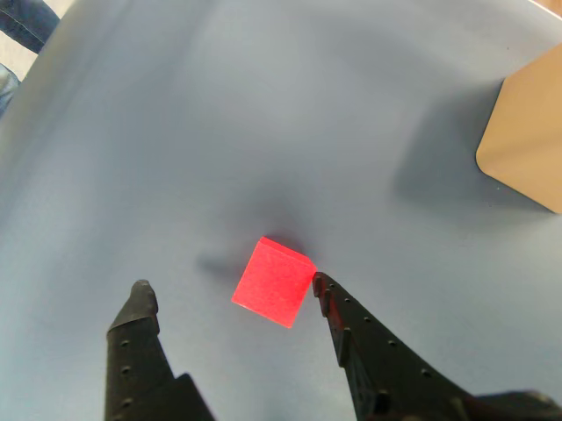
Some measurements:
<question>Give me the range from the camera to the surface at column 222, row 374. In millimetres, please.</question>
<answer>151 mm</answer>
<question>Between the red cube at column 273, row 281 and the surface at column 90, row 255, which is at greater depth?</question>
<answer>the surface at column 90, row 255</answer>
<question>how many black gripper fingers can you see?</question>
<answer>there are two black gripper fingers.</answer>
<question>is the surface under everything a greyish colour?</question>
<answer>yes, it's a grey-blue surface.</answer>
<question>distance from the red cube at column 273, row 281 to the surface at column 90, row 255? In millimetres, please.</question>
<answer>131 mm</answer>
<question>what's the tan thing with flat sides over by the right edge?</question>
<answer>it looks like a tan box or block, only partly in view.</answer>
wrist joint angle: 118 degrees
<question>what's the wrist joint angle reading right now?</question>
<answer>118 degrees</answer>
